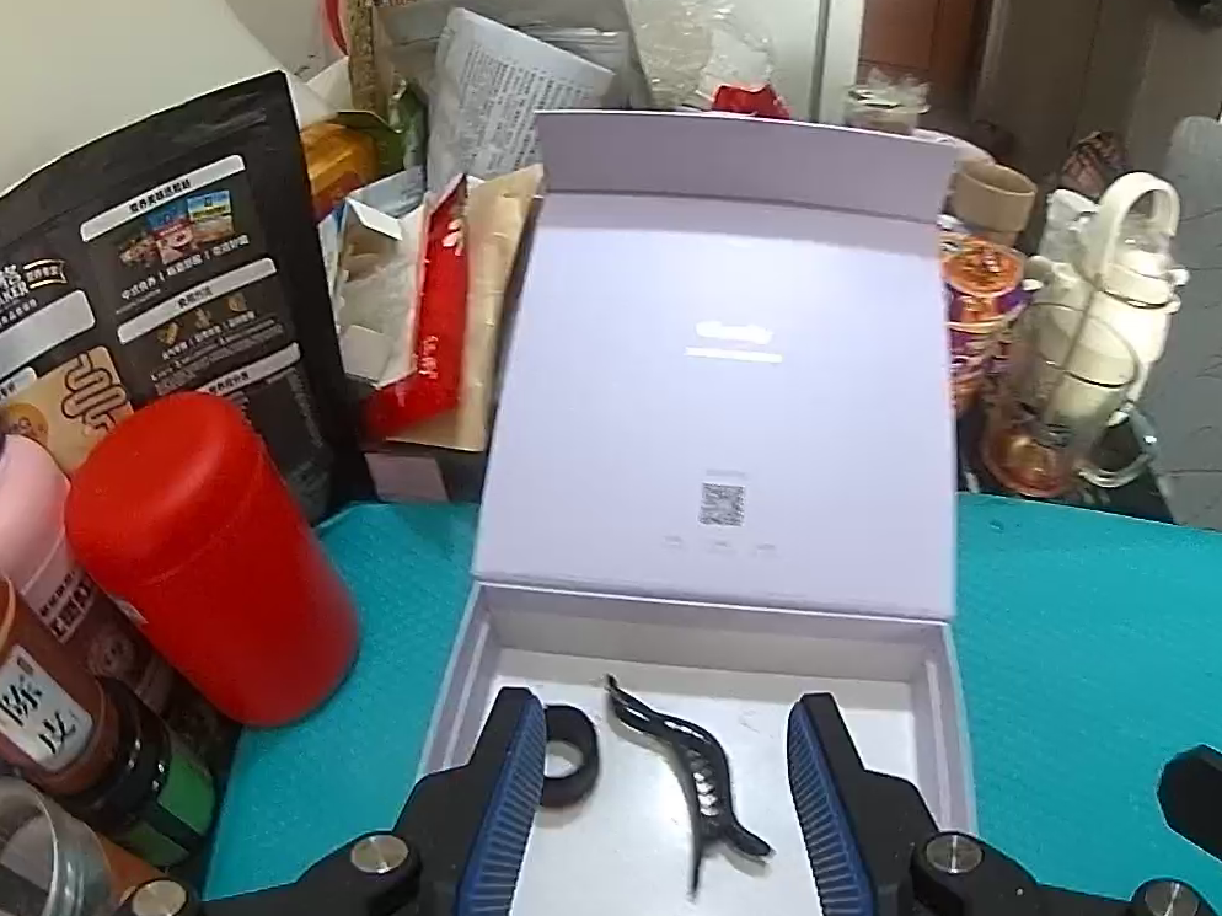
From which side of the photo should a sideways-moving cover start so that the red canister stays visible longer than the lid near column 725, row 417, left or right? Answer: Right
If the photo were rotated 90 degrees clockwise, would the lid appear above or below the red canister? Answer: Below
